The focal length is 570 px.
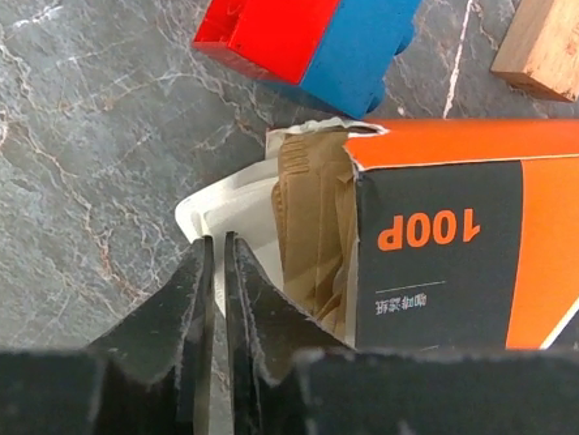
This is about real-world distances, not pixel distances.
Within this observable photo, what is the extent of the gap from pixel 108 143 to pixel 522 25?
131 millimetres

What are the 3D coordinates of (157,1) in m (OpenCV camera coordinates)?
(-0.034, -0.055, 0.138)

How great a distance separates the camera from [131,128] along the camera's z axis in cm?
14.4

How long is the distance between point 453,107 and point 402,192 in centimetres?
7.3

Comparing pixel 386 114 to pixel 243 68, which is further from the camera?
pixel 386 114

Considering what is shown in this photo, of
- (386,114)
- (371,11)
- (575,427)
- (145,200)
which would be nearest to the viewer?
(575,427)

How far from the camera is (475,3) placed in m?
0.18

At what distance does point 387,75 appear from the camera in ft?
0.56

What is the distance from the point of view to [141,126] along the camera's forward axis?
14.5 cm

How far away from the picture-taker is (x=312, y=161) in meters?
0.14

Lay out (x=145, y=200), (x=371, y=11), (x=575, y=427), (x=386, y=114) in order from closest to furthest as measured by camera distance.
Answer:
(x=575, y=427), (x=371, y=11), (x=145, y=200), (x=386, y=114)

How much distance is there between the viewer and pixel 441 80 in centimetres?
18.0

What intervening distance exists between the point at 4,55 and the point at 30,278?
0.06m

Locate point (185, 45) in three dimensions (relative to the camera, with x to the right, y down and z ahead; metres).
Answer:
(-0.027, -0.045, 0.144)

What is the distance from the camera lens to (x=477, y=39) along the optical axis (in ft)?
0.59

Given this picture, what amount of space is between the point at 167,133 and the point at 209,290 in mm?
60

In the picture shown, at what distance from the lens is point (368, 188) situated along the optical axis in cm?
12.1

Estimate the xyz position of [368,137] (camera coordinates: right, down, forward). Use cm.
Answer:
(1.8, -1.9, 13.3)

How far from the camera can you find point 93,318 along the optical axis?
0.15 m

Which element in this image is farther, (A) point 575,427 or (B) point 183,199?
(B) point 183,199

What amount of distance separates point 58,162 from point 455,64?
0.12 m
